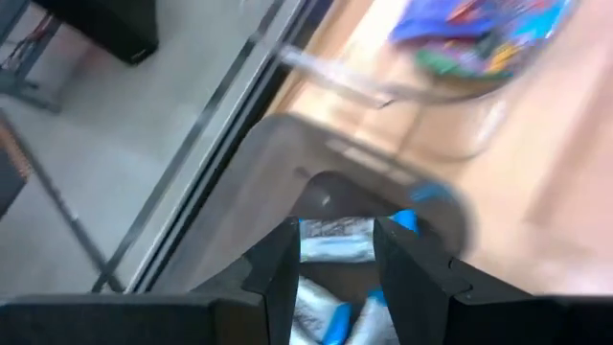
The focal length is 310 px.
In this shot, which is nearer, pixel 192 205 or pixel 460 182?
pixel 460 182

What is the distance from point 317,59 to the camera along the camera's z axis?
0.298 m

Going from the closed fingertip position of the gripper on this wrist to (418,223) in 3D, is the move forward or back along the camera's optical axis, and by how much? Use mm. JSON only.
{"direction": "forward", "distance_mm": 106}

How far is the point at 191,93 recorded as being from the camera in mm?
1718

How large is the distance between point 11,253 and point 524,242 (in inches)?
109.55

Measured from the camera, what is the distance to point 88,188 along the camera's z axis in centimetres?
186.5

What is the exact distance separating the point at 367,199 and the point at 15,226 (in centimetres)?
275.3

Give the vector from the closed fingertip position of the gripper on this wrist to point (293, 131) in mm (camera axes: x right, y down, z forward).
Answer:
(-21, -48, 98)

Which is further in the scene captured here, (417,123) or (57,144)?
(57,144)

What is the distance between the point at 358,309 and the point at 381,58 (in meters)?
0.202

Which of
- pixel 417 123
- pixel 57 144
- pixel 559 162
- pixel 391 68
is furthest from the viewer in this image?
pixel 57 144

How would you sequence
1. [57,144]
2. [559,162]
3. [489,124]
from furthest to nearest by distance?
[57,144] → [489,124] → [559,162]

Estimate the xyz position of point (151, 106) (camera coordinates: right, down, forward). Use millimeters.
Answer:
(-936, -407, 1834)

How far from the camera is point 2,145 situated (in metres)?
2.489

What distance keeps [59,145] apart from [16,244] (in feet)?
2.291

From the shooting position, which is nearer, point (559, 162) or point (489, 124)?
point (559, 162)

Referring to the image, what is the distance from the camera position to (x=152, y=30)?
2.016m

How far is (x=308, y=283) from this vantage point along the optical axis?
212mm

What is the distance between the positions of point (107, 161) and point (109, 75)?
2.289ft

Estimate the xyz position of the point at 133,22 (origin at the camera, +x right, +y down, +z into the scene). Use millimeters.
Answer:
(-1064, -925, 1859)

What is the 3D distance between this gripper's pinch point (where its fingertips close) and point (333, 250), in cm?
11.4

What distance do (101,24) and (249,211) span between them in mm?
2044

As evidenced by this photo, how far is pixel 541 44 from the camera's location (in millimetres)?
215

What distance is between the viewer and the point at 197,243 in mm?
291

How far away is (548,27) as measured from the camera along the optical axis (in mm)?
199

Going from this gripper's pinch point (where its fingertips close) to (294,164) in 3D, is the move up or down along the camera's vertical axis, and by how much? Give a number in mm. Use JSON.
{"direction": "up", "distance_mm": 29}

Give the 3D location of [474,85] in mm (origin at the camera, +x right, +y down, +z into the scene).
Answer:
(121, -66, 226)
